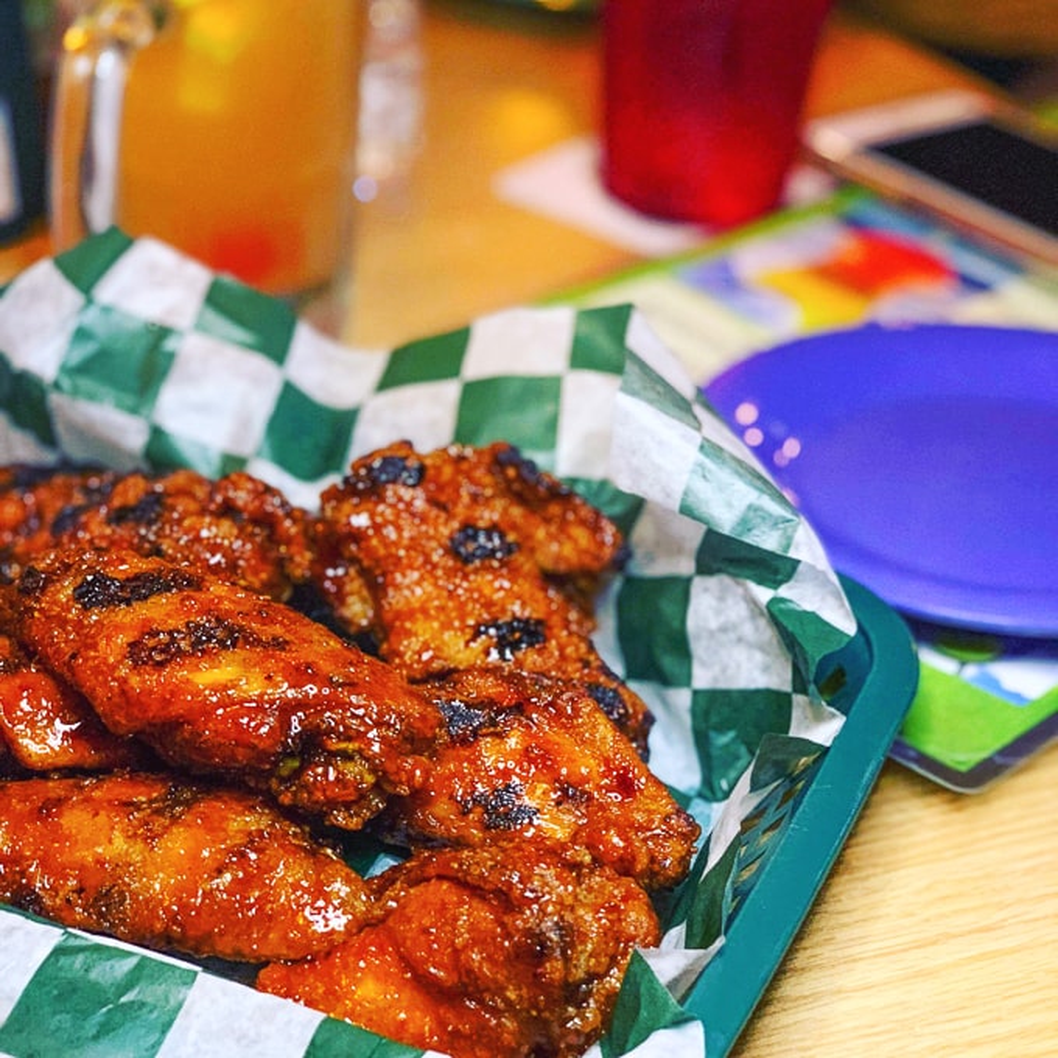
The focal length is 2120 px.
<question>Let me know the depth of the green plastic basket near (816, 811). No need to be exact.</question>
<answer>That's 51 centimetres.</answer>
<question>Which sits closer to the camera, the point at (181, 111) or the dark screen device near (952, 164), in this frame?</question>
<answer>The point at (181, 111) is nearer the lens.</answer>
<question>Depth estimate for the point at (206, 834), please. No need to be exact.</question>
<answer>Roughly 50 centimetres from the viewpoint.</answer>
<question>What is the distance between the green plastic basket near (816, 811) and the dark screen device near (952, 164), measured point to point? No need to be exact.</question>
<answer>About 49 centimetres, straight-line.</answer>
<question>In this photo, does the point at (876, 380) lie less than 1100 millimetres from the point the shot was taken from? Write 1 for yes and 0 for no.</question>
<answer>1</answer>
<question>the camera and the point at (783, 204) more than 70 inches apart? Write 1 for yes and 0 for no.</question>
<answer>0</answer>
